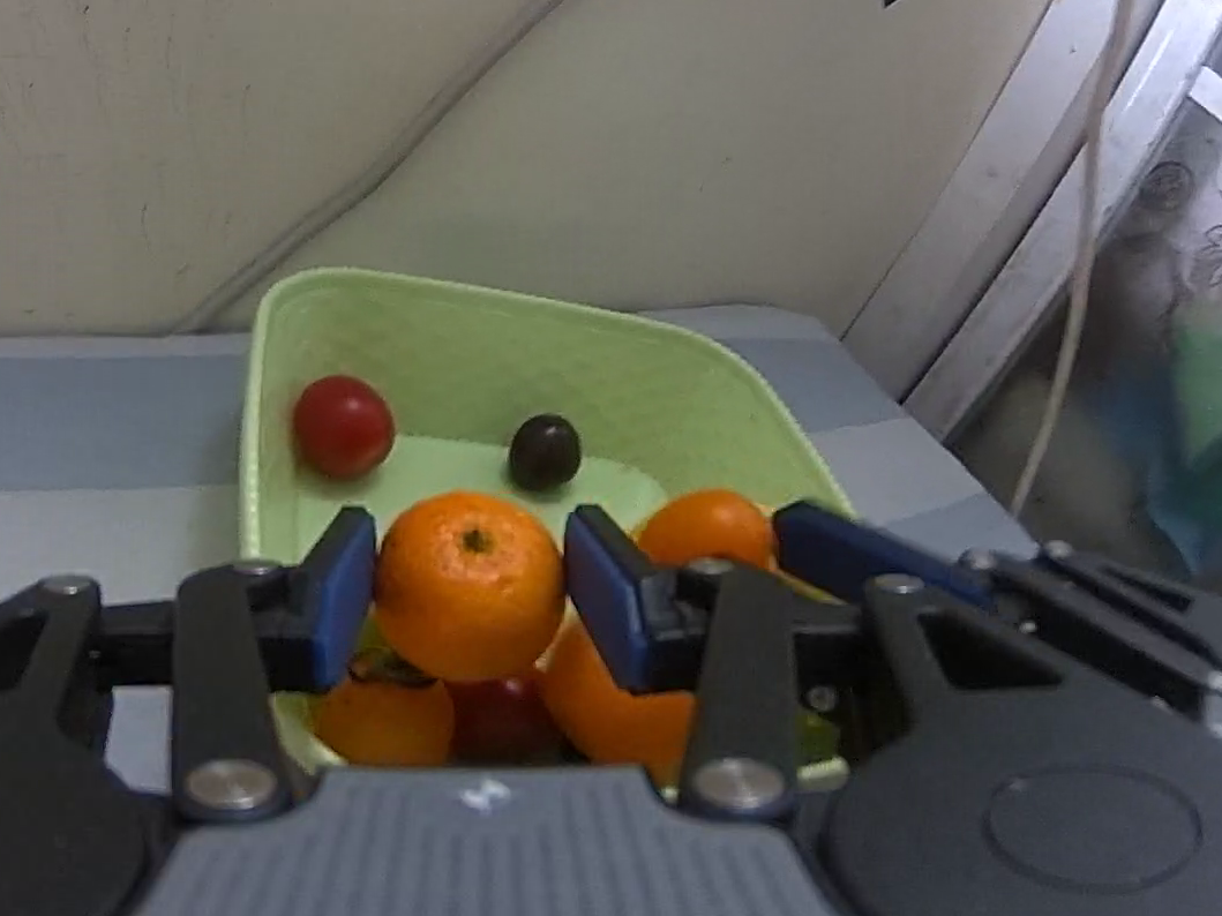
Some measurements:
> Approaching the red tomato at (345, 426) to sweep it apart from the dark plum: come at it from the right or left, in camera terms?
right
> If a robot that mixes up left and right were told to grab the one on the left in this view, which of the red tomato at (345, 426) or the dark plum would it grab?
the dark plum
